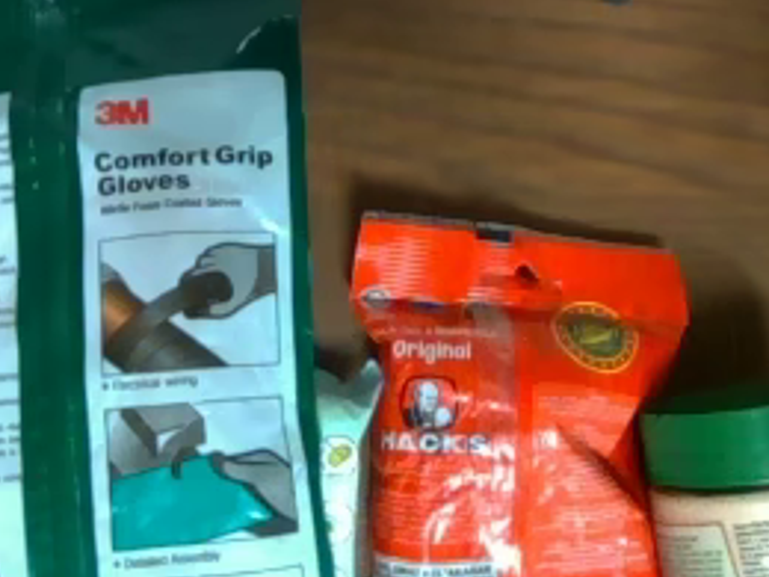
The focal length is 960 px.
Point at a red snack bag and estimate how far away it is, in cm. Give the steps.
Location: (524, 324)
Endpoints: (374, 477), (643, 477)
Apparent size = 643 − 374 = 269 px
True size ≈ 8.6 cm
Depth = focal length × true size ÷ apparent size = 960 × 8.6 ÷ 269 = 30.7 cm
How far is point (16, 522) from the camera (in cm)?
26.4
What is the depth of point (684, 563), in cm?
29.1
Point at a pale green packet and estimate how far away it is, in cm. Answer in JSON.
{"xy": [347, 400], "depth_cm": 29.0}
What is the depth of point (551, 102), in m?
0.342
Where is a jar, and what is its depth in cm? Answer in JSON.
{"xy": [755, 454], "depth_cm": 28.1}
